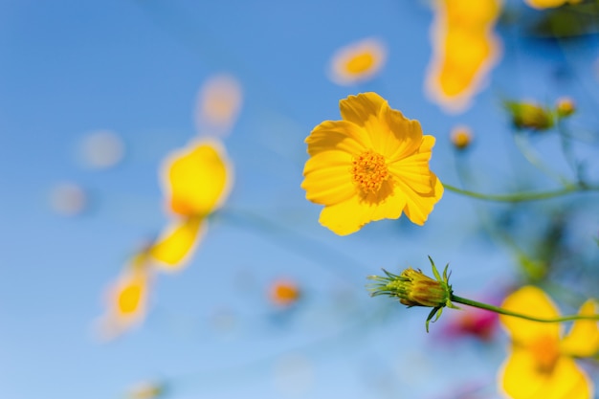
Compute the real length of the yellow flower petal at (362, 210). Roughly 0.028 metres
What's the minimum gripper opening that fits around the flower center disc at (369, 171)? Roughly 0.014 metres
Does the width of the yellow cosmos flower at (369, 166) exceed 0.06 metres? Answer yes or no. No
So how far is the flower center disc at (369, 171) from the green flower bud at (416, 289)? Roughly 0.042 metres
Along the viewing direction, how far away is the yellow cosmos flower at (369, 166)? Roughly 0.352 metres
